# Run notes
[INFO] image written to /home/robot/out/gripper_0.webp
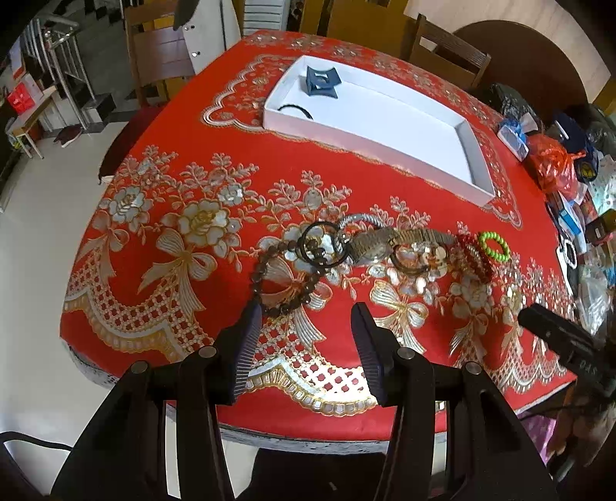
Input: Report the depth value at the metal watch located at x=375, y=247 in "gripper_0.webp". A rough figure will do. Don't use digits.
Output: Twenty-one centimetres
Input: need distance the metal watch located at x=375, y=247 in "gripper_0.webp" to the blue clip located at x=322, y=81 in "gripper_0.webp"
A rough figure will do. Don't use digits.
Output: Thirty centimetres
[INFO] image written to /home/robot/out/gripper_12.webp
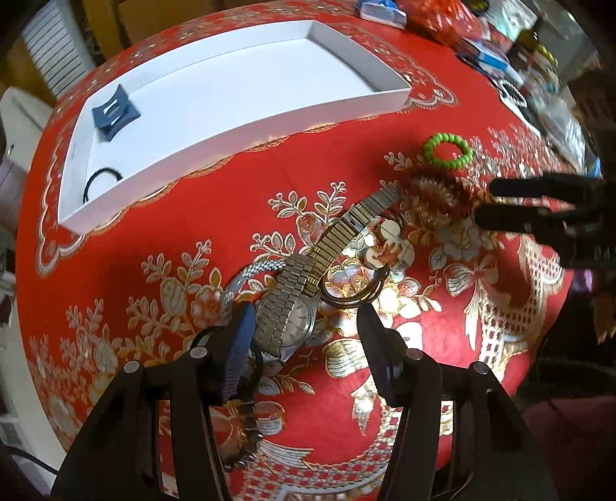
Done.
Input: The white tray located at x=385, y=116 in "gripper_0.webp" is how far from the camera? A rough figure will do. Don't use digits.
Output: Thirty-two centimetres
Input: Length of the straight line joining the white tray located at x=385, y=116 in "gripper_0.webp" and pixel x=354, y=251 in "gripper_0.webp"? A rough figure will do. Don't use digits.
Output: Twenty-six centimetres
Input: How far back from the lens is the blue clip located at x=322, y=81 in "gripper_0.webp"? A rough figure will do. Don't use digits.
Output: Thirty-two centimetres
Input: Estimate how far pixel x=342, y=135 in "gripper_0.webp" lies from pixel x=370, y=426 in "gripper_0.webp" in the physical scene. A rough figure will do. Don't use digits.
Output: Thirty centimetres
